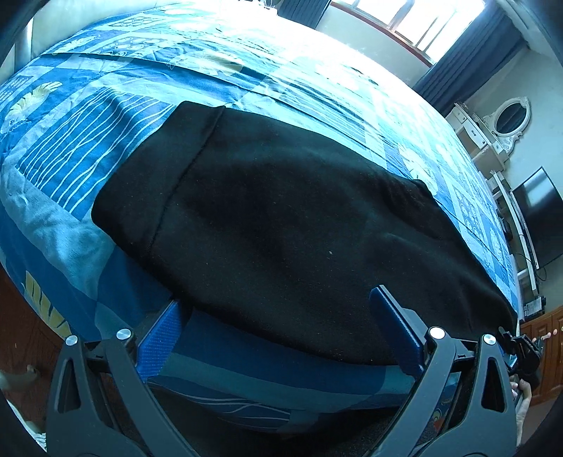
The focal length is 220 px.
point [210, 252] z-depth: 111 mm
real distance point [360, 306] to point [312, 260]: 47 mm
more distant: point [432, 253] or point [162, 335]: Point [432, 253]
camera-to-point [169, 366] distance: 110 mm
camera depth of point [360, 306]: 133 mm
